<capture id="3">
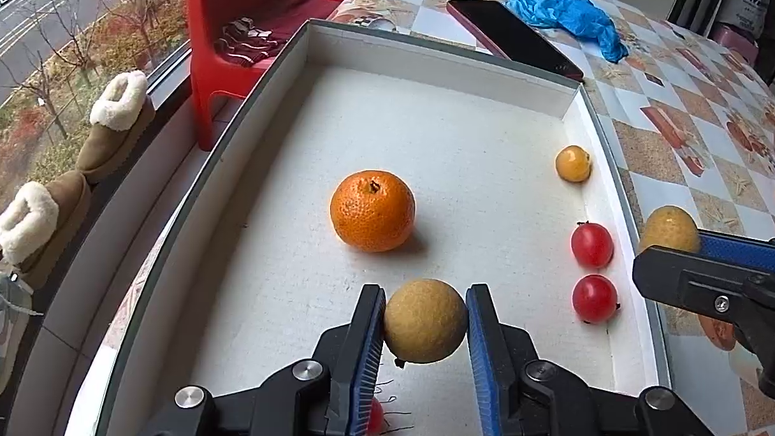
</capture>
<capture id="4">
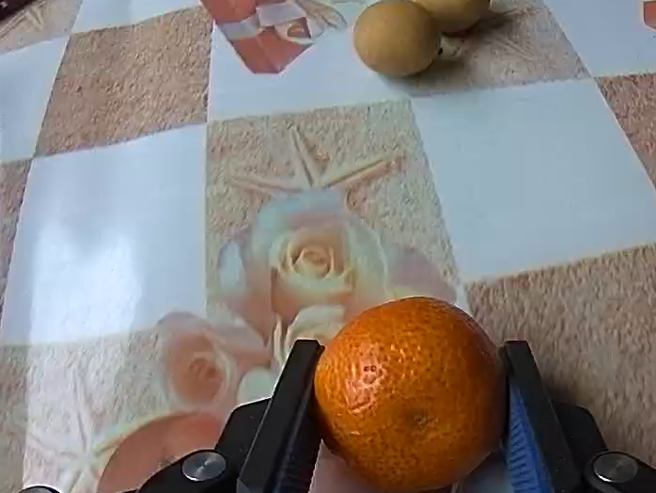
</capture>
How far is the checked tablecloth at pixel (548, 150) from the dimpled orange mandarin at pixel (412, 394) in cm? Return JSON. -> {"estimate_cm": 9.9}
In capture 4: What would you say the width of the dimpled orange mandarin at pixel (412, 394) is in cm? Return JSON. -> {"estimate_cm": 3.4}
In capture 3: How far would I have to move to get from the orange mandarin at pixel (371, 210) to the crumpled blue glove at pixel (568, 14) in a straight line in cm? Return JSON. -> {"estimate_cm": 39.1}
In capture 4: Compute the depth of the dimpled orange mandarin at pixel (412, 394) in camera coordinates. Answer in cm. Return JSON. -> {"estimate_cm": 9.2}
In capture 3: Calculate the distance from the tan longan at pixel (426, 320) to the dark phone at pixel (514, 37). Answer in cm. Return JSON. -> {"estimate_cm": 33.5}
